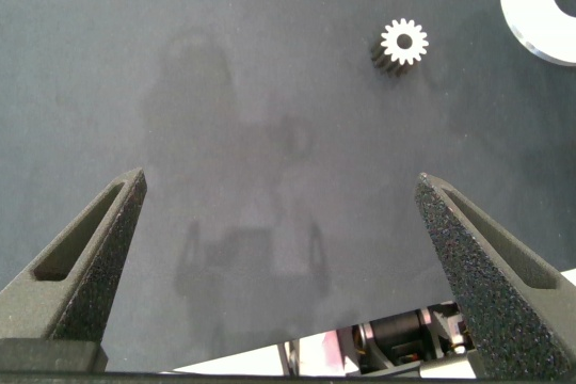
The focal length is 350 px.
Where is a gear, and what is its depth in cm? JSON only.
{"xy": [399, 49], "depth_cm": 30.5}
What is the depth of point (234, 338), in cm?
30.5
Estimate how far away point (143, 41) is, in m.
0.321
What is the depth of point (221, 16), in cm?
32.6
